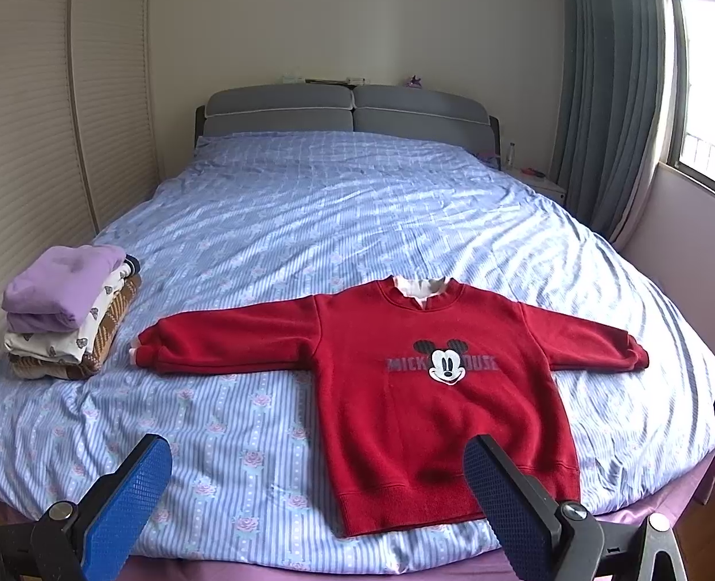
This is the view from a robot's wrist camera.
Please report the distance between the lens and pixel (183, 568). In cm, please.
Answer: 24
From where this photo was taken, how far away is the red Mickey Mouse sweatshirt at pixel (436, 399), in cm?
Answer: 44
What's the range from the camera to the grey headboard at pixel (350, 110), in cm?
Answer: 194
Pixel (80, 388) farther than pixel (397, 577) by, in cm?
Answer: 13
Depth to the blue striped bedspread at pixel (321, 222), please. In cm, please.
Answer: 86
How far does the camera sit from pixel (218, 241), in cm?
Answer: 77
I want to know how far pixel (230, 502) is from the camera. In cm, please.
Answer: 31
